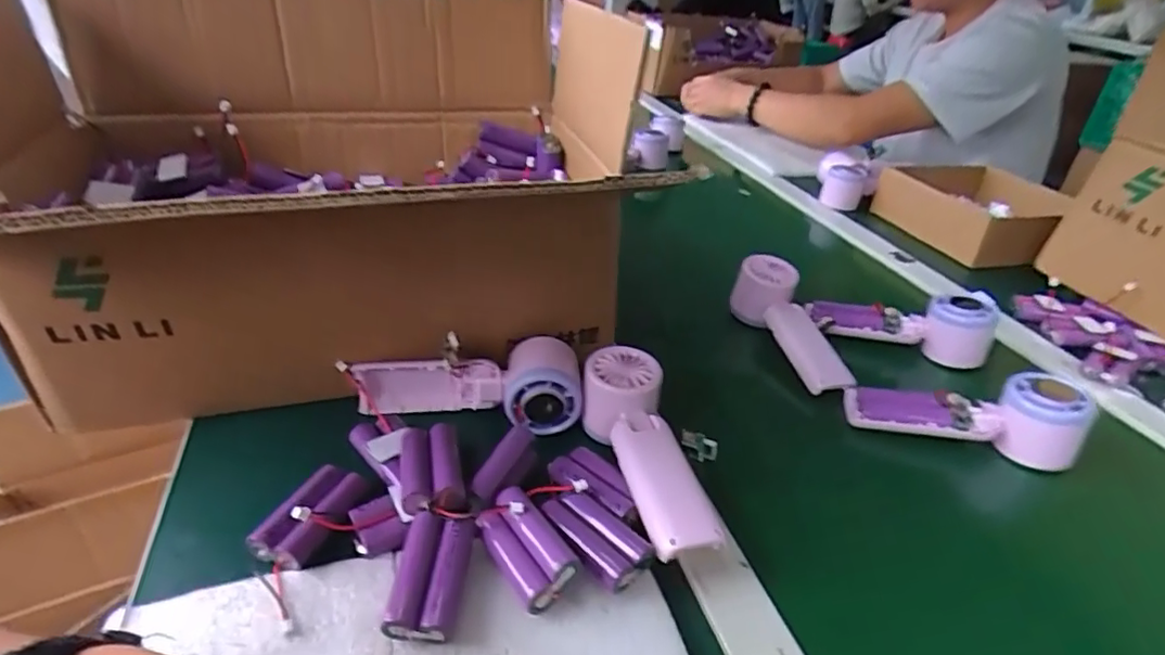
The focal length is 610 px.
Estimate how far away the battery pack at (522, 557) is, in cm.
34.1
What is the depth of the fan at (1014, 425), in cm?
48.0
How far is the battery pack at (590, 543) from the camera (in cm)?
35.4
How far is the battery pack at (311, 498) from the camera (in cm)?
36.5
